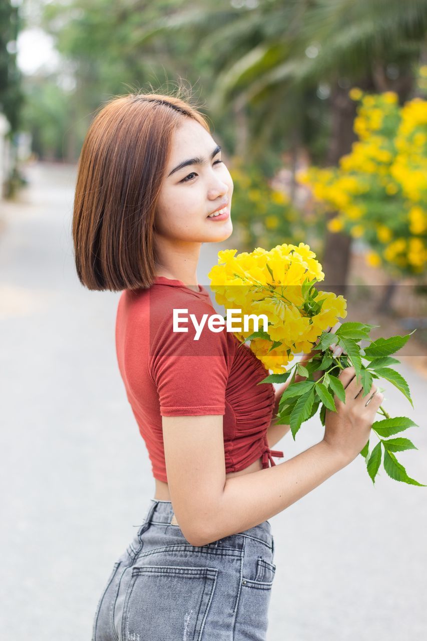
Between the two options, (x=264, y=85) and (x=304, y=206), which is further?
(x=304, y=206)

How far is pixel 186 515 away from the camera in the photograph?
1.28 m

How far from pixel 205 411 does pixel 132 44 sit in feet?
49.4

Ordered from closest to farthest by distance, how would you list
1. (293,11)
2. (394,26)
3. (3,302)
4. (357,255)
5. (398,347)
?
(398,347)
(394,26)
(3,302)
(293,11)
(357,255)

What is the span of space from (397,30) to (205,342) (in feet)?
24.3

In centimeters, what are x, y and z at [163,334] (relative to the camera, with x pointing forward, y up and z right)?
(128, -3, -9)

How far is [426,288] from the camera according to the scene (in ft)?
26.3

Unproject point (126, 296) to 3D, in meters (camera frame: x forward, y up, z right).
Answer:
(1.53, 0.05, -0.19)

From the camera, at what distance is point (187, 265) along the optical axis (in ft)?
4.95

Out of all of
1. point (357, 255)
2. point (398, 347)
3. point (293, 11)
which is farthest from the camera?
point (357, 255)

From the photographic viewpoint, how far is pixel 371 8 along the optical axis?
7484mm

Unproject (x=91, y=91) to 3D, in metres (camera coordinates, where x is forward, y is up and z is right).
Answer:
(40.22, 12.97, -6.92)

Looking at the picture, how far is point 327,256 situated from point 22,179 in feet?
76.5

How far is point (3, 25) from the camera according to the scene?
13781 mm

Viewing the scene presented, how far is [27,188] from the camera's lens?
35.3 meters

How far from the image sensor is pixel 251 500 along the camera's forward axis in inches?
52.2

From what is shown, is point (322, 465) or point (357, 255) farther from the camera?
point (357, 255)

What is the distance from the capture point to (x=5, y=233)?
60.3ft

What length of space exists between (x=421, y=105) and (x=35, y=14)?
23613 millimetres

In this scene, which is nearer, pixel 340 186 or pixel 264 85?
pixel 340 186

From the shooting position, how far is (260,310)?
4.35 ft

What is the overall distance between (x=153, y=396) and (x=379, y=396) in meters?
0.43

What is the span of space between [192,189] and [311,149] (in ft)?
48.4
